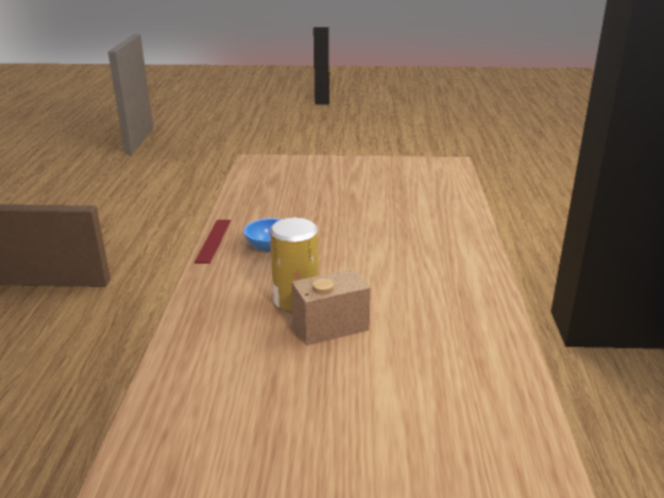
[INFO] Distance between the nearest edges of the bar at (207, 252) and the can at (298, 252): 14.9 cm
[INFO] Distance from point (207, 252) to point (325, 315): 31.6 cm
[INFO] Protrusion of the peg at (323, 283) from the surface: 0.8 cm
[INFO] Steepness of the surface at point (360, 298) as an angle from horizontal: 90°
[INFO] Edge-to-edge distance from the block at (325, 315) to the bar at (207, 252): 22.1 cm
